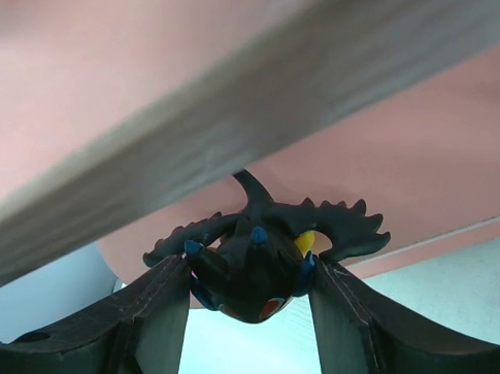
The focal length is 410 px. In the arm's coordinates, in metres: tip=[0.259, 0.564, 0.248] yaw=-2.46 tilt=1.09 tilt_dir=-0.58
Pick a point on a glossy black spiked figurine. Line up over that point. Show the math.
Glossy black spiked figurine: pixel (245, 279)
Where the gripper would land: (243, 246)
Offset right in the image: about 0.006 m
Offset up in the image: about -0.011 m
Image right, in the arm's axes = (cos(yaw), sin(yaw)) = (cos(-2.46), sin(-2.46)) = (-0.777, -0.630)
Image up, in the arm's axes = (-sin(yaw), cos(yaw)) = (0.630, -0.777)
Move = offset right * image right + offset up * image up = 0.006 * (-0.777, -0.630) + (-0.011) * (0.630, -0.777) = (-0.012, 0.005) m
New position = tip + move = (0.259, 0.564) + (-0.012, 0.005) = (0.247, 0.569) m
Length of the move = sqrt((-0.012)^2 + 0.005^2) = 0.013 m
Lined up before the move (within 0.02 m)? 0.013 < 0.02, so yes
